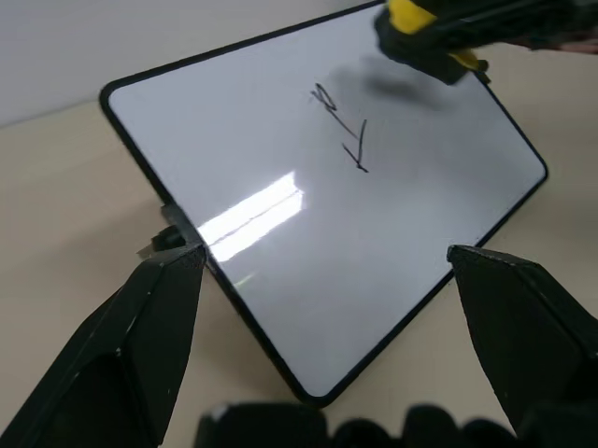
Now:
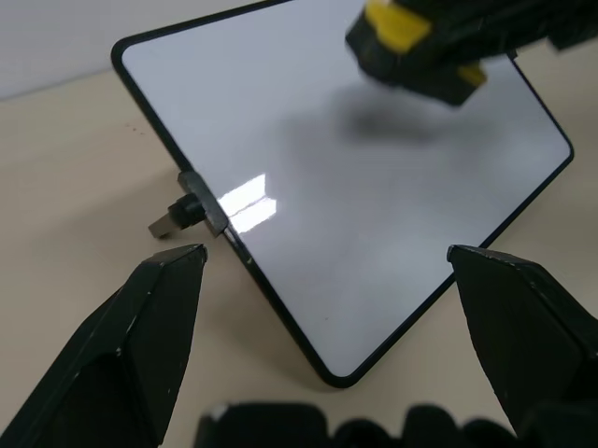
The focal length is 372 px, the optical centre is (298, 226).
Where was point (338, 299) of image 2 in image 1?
[314, 322]
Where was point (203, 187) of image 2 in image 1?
[183, 219]
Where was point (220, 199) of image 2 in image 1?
[200, 228]
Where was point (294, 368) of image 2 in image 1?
[275, 389]
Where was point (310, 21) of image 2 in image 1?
[287, 58]
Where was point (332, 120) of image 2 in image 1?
[308, 152]
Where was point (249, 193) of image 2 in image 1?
[229, 224]
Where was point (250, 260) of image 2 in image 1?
[231, 289]
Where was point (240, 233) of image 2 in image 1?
[220, 262]
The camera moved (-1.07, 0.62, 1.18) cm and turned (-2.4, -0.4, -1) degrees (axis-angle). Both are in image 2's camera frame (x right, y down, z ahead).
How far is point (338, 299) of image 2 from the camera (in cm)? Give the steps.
Match in image 1: (314, 322)
Lens distortion: small
With the camera's turn undone = (314, 322) rotated by (2.4, 0.4, 1) degrees = (315, 306)
Parallax in x = 315 − 338 = -23 px
Pixels from centre = 315 − 298 = 17 px
Depth = (focal length × move right − pixels from centre × move ahead) / parallax = (372 × (-1.07) − 17 × 1.18) / (-23) = (-398.04 − 20.06) / (-23) = -418.1 / (-23) = 18.2 cm
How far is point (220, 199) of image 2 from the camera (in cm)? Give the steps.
Match in image 1: (200, 228)
Lens distortion: small
With the camera's turn undone = (200, 228) rotated by (2.4, 0.4, 1) degrees = (203, 211)
Parallax in x = 203 − 220 = -17 px
Pixels from centre = 203 − 298 = -95 px
Depth = (focal length × move right − pixels from centre × move ahead) / parallax = (372 × (-1.07) − (-95) × 1.18) / (-17) = (-398.04 − (-112.1)) / (-17) = -285.94 / (-17) = 16.8 cm
